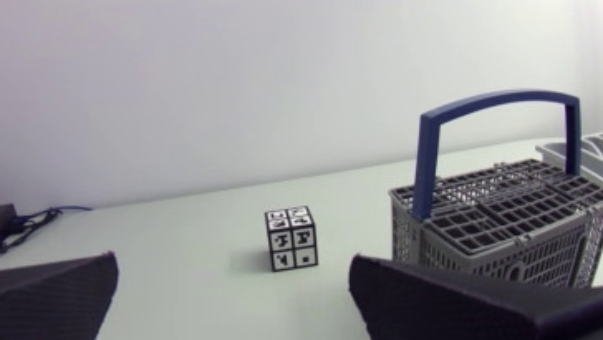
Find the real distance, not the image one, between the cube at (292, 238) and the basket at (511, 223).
~10.4 inches
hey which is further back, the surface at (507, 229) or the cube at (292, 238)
the cube at (292, 238)
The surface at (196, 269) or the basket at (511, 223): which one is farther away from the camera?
the surface at (196, 269)
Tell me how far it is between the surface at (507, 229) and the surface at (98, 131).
~29.6 inches
